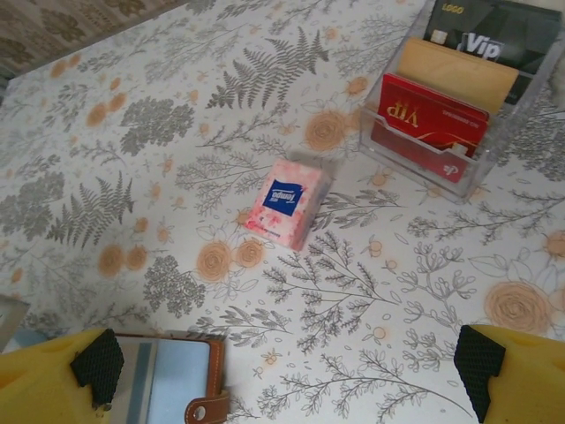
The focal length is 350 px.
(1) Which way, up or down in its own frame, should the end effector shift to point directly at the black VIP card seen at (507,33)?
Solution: up
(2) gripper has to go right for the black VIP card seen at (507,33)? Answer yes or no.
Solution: yes
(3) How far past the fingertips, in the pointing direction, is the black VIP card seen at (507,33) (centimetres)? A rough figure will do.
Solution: around 20 cm
